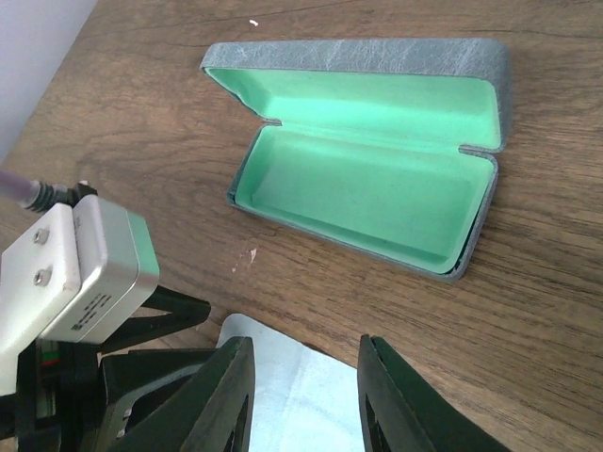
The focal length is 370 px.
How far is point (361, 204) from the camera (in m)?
0.222
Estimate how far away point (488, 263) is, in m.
0.179
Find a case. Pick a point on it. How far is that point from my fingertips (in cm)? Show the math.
Where the fingertips would meet: pixel (305, 358), depth ≈ 9.5 cm
Case: pixel (369, 157), depth ≈ 23.0 cm
Ahead = object depth − fingertip depth = 23.0 − 9.5 = 13.5 cm
Right of the fingertips ≈ 4.2 cm
Down from the fingertips ≈ -7.7 cm
Total distance = √(ahead² + right² + down²) = √(13.5² + 4.2² + (-7.7)²) = 16.1 cm
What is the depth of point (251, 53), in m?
0.189
